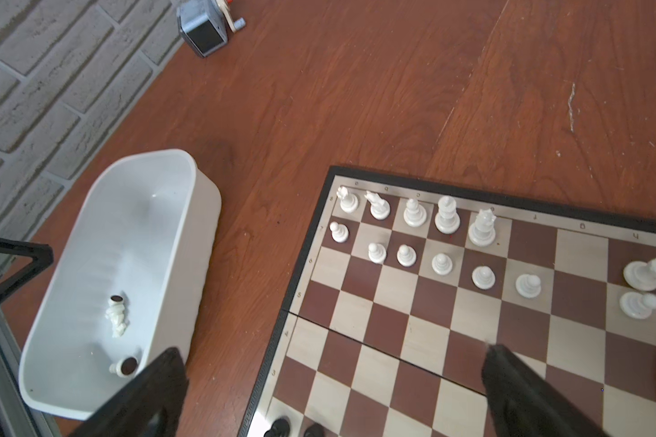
How far are the gripper fingertips from the board at (x=410, y=333)?
Answer:
0.171 meters.
